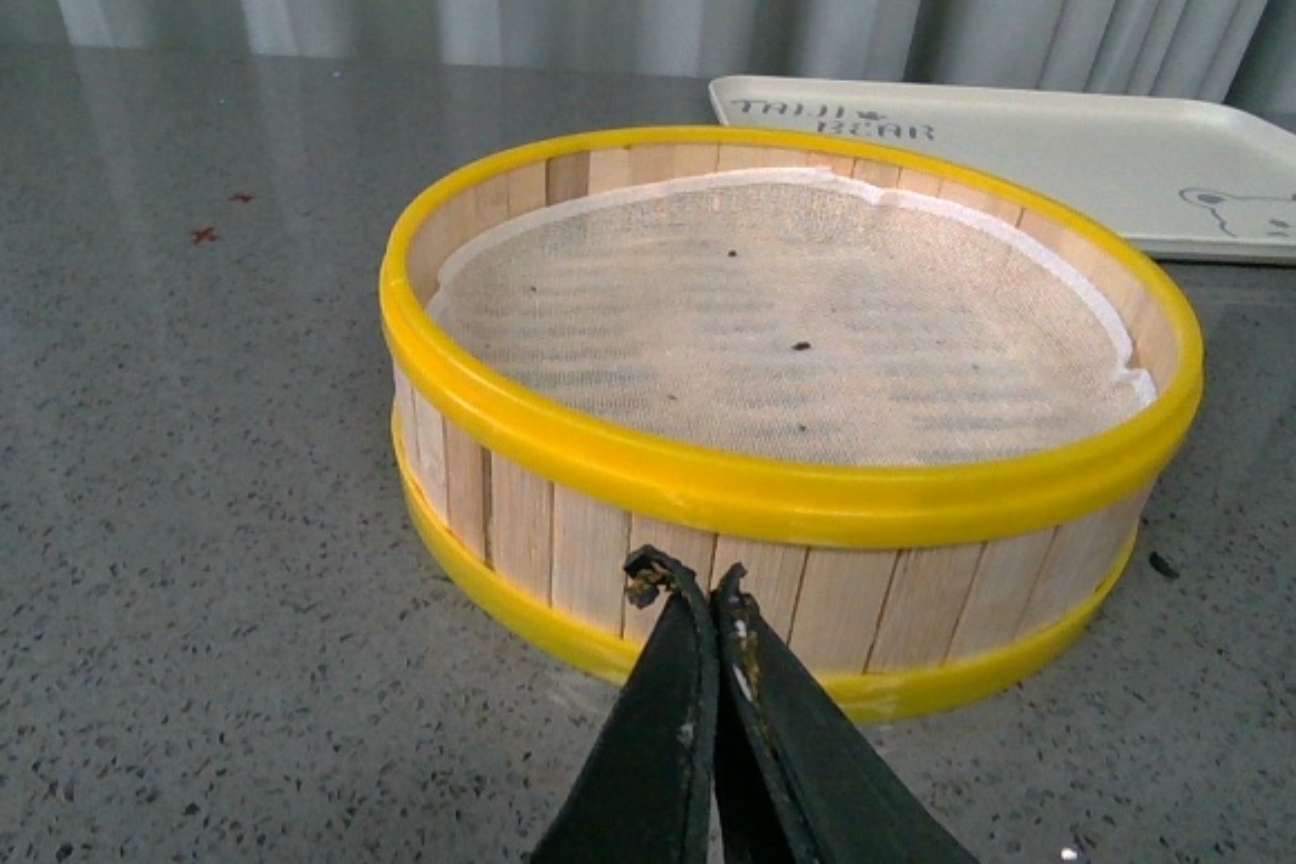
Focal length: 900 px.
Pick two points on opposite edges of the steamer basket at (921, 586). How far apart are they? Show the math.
Actual size ≈ 16.9 cm
Edge pixels: (395, 359), (1157, 475)
Size in the image = √((1157 − 395)² + (475 − 359)²) = 771 px
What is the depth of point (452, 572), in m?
0.225
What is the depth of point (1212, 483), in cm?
28.2
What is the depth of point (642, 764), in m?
0.070
